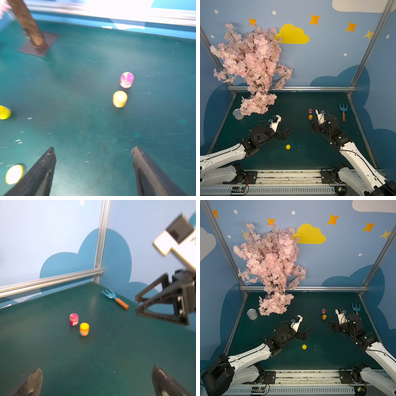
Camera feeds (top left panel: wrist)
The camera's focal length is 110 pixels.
Input: Determine whether the small yellow paint jar seen at (x=0, y=112) is within 160 mm of the end-effector fingertips.
Options: No | Yes
Output: No
Input: Determine whether the pale yellow round disc seen at (x=14, y=174) is within 200 mm of the end-effector fingertips.
Options: Yes | No
Output: No
